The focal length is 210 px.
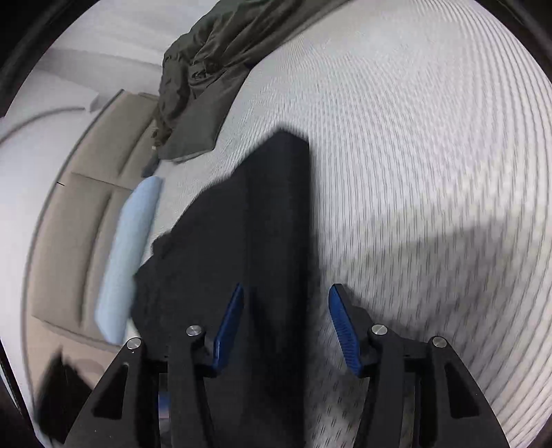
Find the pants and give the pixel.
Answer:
(255, 220)

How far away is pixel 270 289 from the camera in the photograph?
130mm

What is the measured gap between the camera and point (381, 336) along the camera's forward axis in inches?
2.56

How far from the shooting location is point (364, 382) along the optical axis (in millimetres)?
87

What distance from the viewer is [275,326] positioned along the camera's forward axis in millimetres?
119

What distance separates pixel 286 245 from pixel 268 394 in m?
0.099

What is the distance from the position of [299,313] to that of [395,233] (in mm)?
73

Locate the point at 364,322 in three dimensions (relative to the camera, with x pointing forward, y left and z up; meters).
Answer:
(0.077, -0.034, -0.037)

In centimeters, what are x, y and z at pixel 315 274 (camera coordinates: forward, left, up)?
(13.4, -2.2, -2.7)

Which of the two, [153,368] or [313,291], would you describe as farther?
[313,291]

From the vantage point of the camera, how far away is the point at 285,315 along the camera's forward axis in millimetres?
118

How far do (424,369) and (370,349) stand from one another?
0.078ft

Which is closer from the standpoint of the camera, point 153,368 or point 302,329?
point 153,368

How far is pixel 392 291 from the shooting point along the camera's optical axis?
0.317ft

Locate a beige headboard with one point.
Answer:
(90, 206)

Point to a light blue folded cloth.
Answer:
(127, 255)

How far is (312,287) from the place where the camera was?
13.2 centimetres

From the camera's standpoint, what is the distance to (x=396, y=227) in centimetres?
10.6

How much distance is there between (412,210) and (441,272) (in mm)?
39
